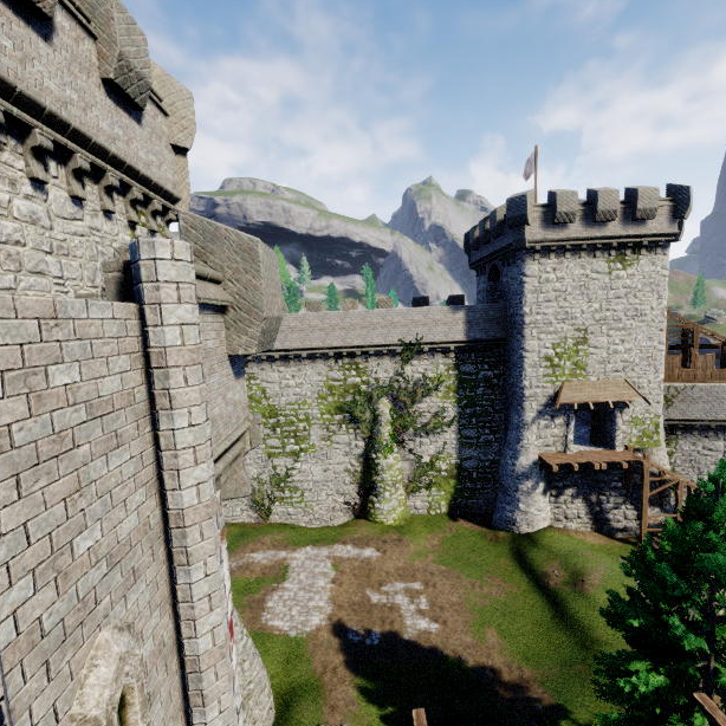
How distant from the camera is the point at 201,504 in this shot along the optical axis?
4.70 m

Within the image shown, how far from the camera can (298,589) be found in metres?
21.8

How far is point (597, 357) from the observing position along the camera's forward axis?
83.7 feet

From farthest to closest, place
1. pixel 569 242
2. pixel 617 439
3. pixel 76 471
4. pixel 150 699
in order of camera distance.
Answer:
pixel 617 439, pixel 569 242, pixel 150 699, pixel 76 471

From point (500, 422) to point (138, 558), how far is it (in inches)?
1110

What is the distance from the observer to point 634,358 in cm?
2554

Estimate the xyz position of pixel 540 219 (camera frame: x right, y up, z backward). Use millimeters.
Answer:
(11304, 9123, -24018)

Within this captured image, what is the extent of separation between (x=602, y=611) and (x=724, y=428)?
24.8 m

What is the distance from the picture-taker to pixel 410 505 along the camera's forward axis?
29.7 metres

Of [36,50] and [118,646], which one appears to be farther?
[36,50]

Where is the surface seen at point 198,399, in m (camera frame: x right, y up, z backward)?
(-2.01, -0.44, -4.62)

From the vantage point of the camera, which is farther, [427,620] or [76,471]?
[427,620]

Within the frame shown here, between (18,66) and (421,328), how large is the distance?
23.6 m

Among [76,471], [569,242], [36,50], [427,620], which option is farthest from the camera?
[569,242]

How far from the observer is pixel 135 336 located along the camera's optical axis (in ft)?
14.1

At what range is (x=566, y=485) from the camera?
2684cm

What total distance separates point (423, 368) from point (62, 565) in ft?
86.6

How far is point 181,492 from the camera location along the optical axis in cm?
453

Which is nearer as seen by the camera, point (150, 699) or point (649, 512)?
point (150, 699)

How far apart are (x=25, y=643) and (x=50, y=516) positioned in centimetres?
87

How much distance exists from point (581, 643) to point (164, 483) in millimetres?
21837

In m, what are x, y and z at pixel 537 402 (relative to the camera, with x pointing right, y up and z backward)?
(11.94, -2.71, -25.81)

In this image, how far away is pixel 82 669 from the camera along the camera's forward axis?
3.27 metres
